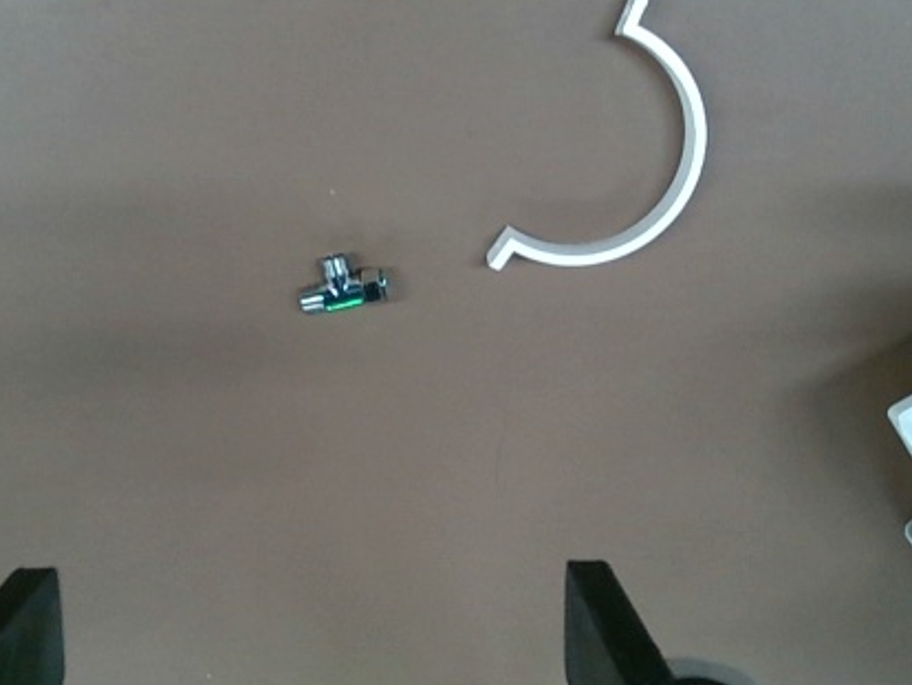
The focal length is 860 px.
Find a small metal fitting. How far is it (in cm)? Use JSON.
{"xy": [344, 289], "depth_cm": 57.8}
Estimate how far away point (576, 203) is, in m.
0.569
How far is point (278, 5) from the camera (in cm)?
55.0
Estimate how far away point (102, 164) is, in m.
0.584
